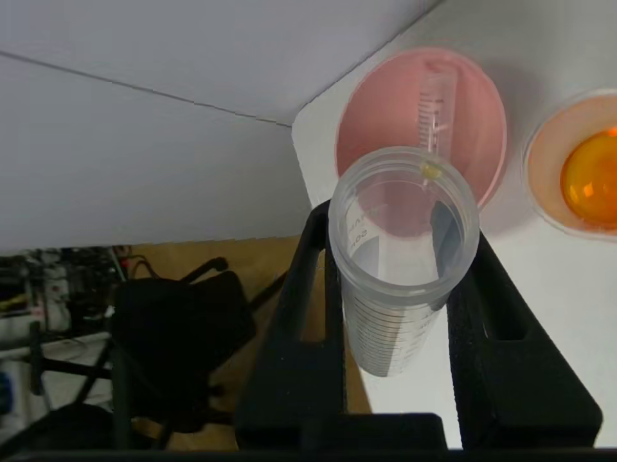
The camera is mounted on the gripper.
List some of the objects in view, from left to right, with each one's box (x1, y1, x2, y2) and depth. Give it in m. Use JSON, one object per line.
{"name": "pink bowl", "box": [335, 48, 506, 209], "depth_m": 0.373}
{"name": "clear graduated tube", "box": [418, 63, 458, 163], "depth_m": 0.326}

